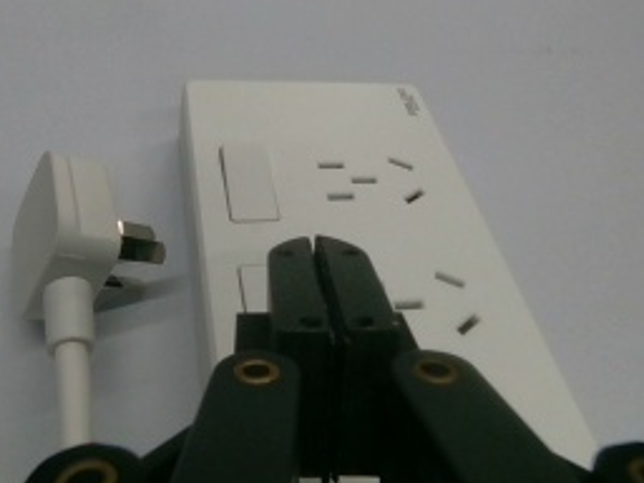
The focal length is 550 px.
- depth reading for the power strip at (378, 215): 16.2 cm
